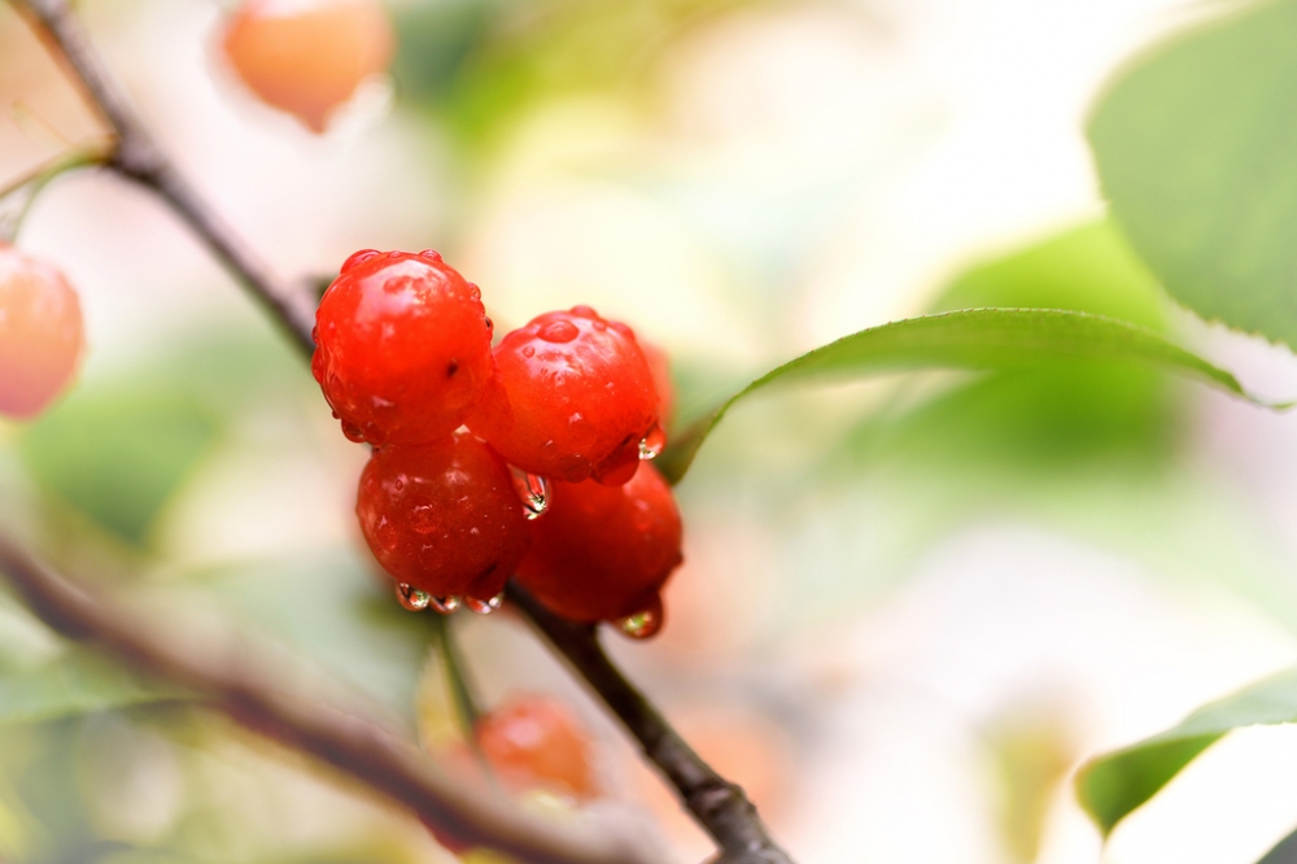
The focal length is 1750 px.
grip width for the red cherry located at [400, 348]: 10 mm
the unripe orange cherry located at [537, 746] z distance from camera: 135 mm
farther from camera (the dark branch in foreground located at [660, 741] vs the green stem located at [457, 679]): the green stem
